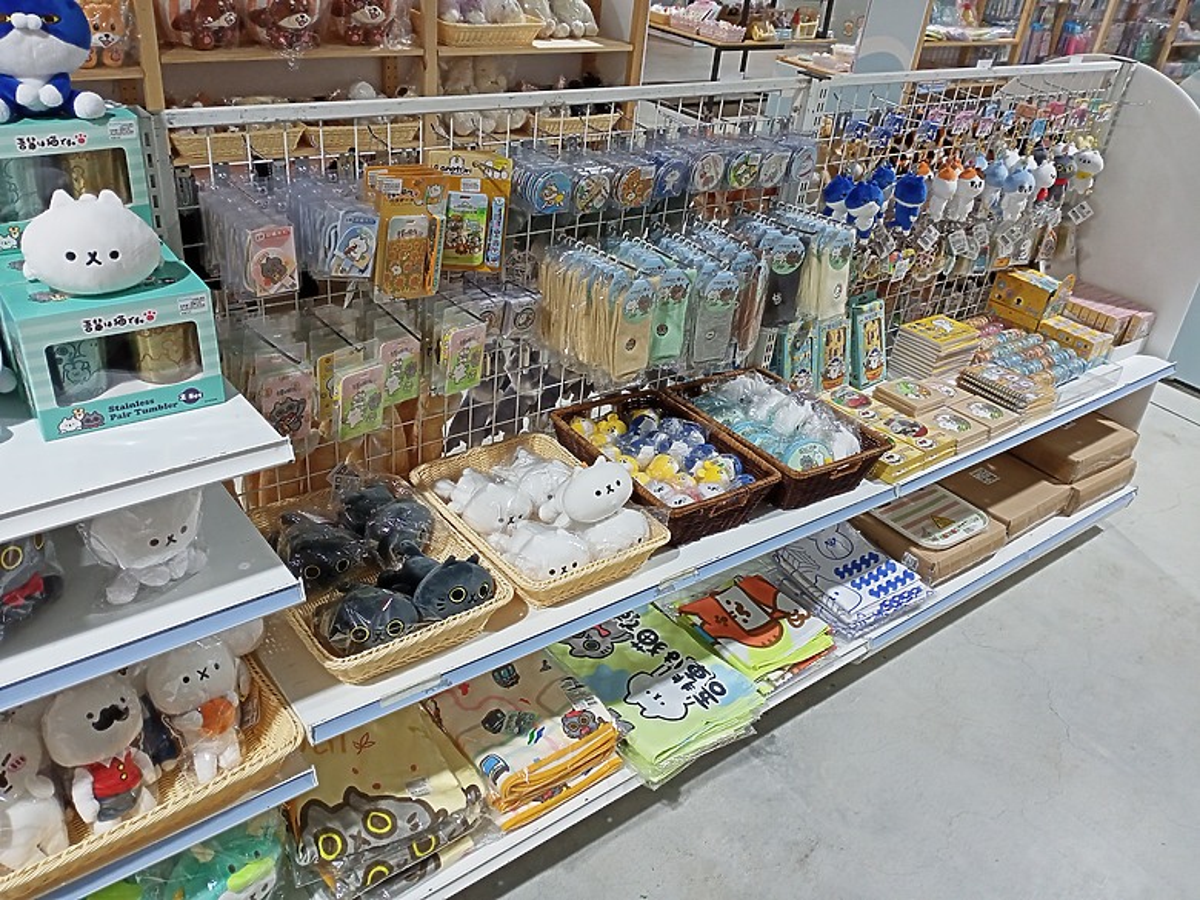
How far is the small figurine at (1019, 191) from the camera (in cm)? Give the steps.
Opposite edges: (1023, 167), (1012, 221)
Real size ~ 12.6 cm
Apparent size = sqrt((1023 - 1012)**2 + (221 - 167)**2) = 55 px
Focal length ~ 970 px
Depth = focal length * real size / apparent size = 970 * 12.6 / 55 = 222.2 cm
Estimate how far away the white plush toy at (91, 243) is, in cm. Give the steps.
Opposite edges: (19, 243), (161, 243)
Real size ~ 14.8 cm
Apparent size = 161 - 19 = 142 px
Depth = focal length * real size / apparent size = 970 * 14.8 / 142 = 101.1 cm
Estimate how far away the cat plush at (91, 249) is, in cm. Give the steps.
Opposite edges: (19, 243), (161, 243)
Real size ~ 14.8 cm
Apparent size = 161 - 19 = 142 px
Depth = focal length * real size / apparent size = 970 * 14.8 / 142 = 101.1 cm
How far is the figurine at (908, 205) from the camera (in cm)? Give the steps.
Opposite edges: (916, 173), (901, 230)
Real size ~ 11.9 cm
Apparent size = sqrt((916 - 901)**2 + (230 - 173)**2) = 59 px
Depth = focal length * real size / apparent size = 970 * 11.9 / 59 = 195.6 cm
